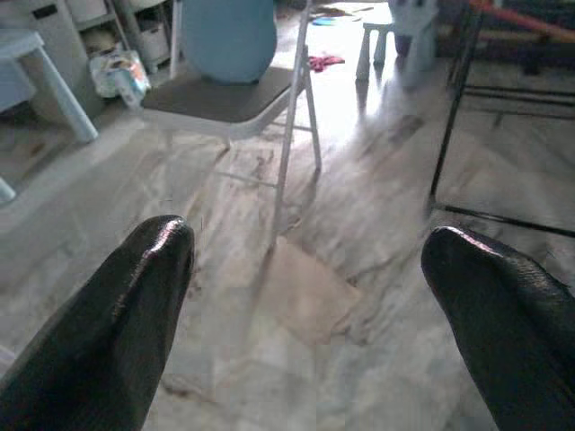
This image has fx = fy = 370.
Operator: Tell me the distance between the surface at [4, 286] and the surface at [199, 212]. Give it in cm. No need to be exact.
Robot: 61
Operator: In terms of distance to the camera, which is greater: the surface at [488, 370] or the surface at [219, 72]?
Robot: surface at [219, 72]
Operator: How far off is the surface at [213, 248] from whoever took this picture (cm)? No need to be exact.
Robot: 114
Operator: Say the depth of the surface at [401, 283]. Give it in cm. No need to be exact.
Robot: 101
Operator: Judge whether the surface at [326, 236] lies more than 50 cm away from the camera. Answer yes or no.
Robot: Yes.
